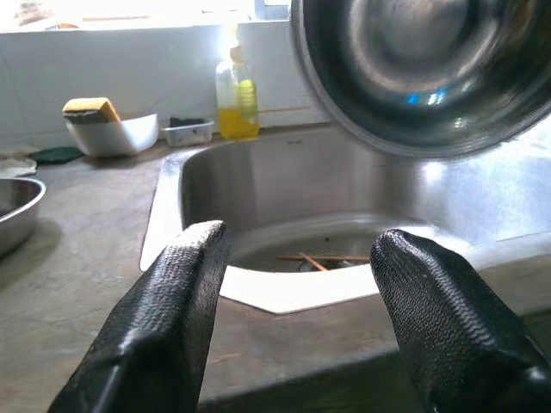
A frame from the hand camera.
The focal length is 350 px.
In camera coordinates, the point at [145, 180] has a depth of 0.429 m.
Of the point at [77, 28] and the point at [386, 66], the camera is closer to the point at [386, 66].
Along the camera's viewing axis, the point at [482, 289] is 0.068 m out.
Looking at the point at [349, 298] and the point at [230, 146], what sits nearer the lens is the point at [349, 298].
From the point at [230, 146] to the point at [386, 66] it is 0.430 m.
